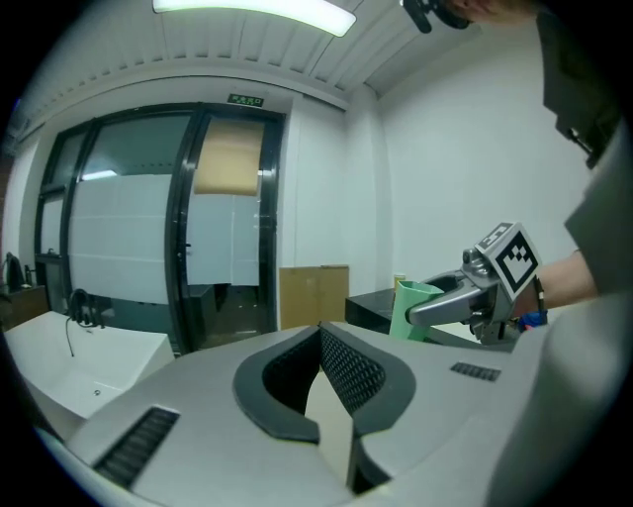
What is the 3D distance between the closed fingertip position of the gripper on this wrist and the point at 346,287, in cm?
126.6

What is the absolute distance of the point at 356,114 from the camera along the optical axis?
45.49 inches

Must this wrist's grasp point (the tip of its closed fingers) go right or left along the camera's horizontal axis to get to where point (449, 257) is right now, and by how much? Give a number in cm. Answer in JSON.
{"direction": "right", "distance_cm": 78.3}

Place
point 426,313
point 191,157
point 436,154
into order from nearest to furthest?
1. point 426,313
2. point 436,154
3. point 191,157

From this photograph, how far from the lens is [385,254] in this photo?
1.089m

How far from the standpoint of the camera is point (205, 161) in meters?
1.070

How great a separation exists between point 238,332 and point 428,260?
1750mm

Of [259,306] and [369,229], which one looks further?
[259,306]

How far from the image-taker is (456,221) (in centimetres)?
69.8

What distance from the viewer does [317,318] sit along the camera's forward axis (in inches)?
46.74

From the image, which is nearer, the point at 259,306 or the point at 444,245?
the point at 444,245

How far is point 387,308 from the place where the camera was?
0.740 metres

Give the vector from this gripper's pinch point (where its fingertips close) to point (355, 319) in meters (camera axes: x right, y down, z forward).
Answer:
(0.198, 0.333, 0.682)

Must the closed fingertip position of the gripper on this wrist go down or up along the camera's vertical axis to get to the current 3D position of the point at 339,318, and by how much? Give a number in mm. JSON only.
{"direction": "down", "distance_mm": 558}

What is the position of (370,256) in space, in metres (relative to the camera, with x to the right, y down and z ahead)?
(0.388, 0.044, 1.100)

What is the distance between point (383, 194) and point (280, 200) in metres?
0.830

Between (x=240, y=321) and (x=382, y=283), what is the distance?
4.409 ft

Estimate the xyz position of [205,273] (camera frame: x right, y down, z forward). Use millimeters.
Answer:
(-1015, 202, 1140)

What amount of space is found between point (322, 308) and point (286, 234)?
68.0 cm

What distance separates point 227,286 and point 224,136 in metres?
1.479

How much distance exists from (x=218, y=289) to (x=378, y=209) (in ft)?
5.037

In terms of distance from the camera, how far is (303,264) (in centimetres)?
118.0

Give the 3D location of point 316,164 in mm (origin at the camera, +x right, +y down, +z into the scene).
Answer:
(-20, -759, 1209)

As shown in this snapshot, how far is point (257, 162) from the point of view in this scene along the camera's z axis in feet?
4.226

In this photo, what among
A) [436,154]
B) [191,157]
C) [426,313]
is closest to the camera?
[426,313]

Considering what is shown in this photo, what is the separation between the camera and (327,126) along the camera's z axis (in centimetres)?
124.4

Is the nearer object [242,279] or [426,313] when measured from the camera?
[426,313]
